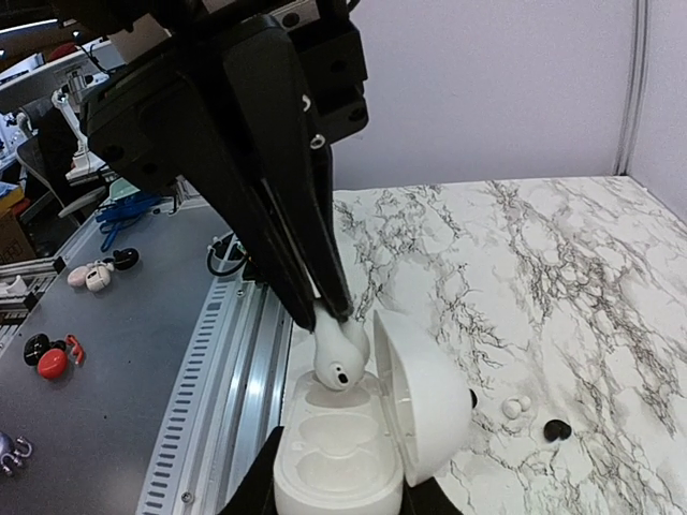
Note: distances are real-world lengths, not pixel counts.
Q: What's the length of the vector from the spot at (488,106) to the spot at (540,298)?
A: 16.6 in.
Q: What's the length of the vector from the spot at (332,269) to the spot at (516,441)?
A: 11.3 in.
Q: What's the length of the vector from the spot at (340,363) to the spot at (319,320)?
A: 0.5 in.
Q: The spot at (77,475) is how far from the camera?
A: 10.8 in.
